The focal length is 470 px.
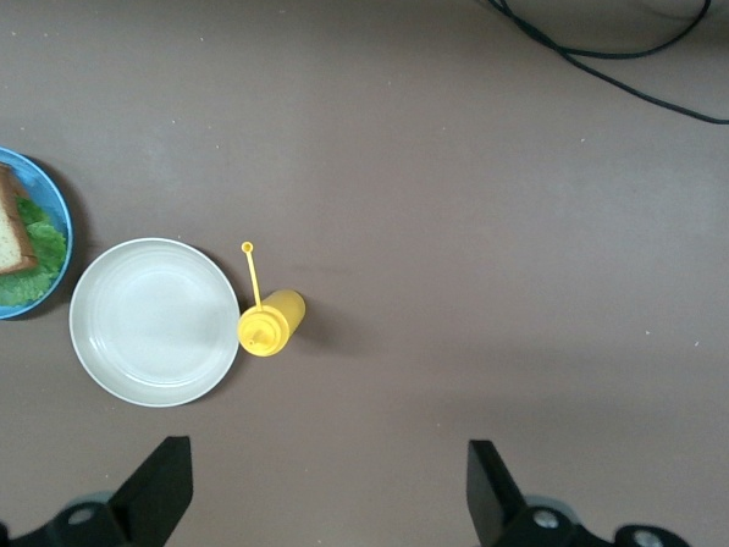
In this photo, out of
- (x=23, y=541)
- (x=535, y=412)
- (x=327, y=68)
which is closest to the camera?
(x=23, y=541)

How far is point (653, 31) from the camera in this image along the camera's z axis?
1.808ft

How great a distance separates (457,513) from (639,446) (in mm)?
246

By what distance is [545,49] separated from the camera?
55.1cm

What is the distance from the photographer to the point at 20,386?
572mm

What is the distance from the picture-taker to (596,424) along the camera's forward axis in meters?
0.589

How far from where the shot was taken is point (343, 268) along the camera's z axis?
0.567 meters

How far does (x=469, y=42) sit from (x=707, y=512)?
66.2 cm

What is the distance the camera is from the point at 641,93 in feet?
1.818

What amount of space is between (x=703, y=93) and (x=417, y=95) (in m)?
0.342

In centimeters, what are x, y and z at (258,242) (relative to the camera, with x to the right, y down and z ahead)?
(-12.6, -3.7, 56.3)

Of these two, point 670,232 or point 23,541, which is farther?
point 670,232

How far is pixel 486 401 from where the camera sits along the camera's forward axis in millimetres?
584

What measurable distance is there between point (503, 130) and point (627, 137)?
14.9 cm

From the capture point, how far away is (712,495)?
23.58 inches

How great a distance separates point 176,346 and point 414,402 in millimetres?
297

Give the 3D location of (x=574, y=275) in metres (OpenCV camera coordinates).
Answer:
(0.256, 0.002, 0.573)

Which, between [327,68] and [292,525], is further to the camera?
[292,525]

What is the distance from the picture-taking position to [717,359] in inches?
23.03

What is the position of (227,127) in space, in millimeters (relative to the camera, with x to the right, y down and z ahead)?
(-160, -170, 551)

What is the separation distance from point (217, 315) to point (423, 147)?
12.37 inches

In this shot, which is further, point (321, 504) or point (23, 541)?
point (321, 504)

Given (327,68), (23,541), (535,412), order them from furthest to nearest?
(535,412) > (327,68) > (23,541)
